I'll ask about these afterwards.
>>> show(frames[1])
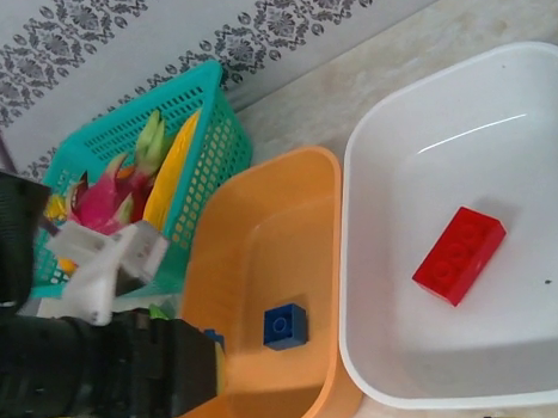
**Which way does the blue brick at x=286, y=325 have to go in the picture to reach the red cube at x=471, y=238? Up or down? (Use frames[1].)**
up

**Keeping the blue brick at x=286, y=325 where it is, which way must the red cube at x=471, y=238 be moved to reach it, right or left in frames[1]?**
left

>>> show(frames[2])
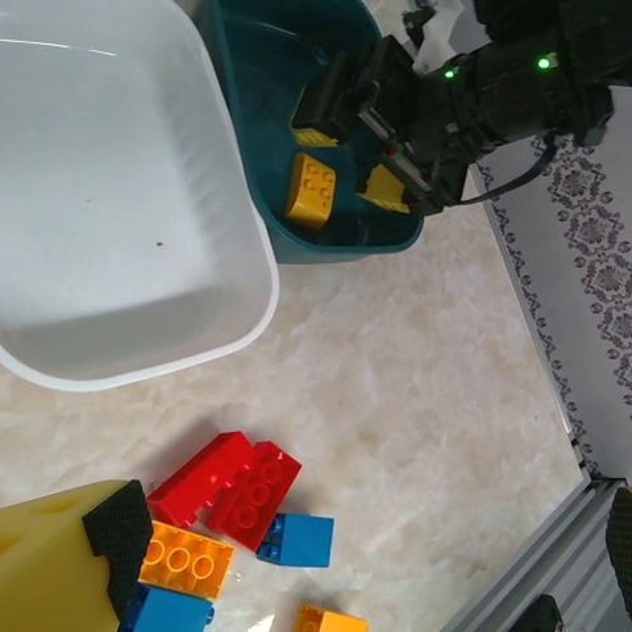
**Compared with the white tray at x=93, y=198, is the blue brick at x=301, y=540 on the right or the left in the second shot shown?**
right

